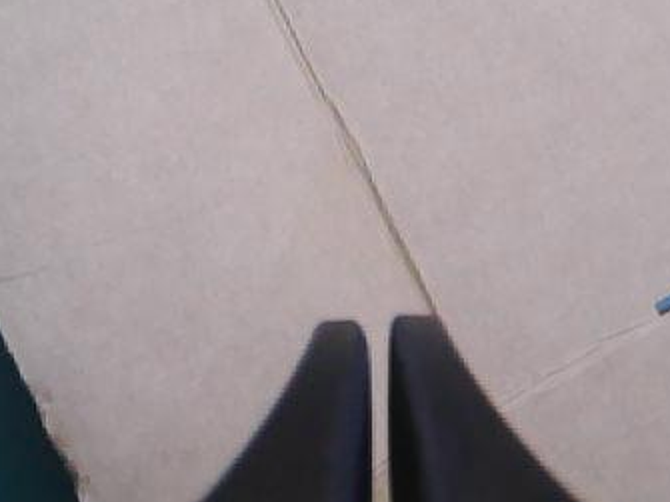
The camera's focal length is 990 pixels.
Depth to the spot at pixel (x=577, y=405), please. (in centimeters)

The camera sees the spot at pixel (x=577, y=405) at a depth of 28.1 centimeters.

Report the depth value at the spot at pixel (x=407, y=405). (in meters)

The camera is separated from the spot at pixel (x=407, y=405) by 0.096 meters.

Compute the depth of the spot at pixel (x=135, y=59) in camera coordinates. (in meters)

Seen from the camera, the spot at pixel (x=135, y=59) lies at a depth of 0.270 meters.

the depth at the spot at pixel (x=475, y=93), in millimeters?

Measured from the camera, the spot at pixel (x=475, y=93) is 284 millimeters away.

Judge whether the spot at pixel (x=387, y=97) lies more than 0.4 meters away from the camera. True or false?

False

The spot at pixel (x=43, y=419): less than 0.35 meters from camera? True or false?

True

